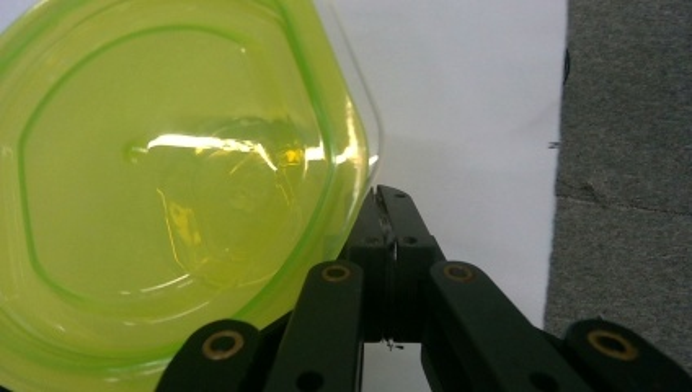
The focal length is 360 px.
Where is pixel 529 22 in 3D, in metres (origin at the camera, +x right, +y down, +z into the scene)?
(0.080, -0.075, 0.153)

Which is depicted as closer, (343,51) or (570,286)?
(343,51)

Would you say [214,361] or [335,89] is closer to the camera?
[214,361]

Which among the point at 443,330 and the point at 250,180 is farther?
the point at 250,180

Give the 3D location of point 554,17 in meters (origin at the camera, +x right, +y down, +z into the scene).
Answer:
(0.090, -0.077, 0.151)

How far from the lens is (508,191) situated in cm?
14.3

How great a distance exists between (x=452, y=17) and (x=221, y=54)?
10.2 cm

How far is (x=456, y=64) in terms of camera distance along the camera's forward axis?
15.4 cm

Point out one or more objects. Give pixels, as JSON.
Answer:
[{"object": "bowl", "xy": [164, 203]}]

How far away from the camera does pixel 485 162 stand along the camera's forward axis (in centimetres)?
14.6

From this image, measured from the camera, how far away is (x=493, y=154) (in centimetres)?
14.6

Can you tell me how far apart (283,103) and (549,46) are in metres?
0.115

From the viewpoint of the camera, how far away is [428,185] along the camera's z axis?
14.6 centimetres

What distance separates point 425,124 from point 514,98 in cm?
3.9

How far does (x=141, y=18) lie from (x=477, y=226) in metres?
0.165

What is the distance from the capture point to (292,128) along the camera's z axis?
138 millimetres

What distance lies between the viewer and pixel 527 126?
146 millimetres

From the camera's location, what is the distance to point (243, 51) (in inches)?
5.70
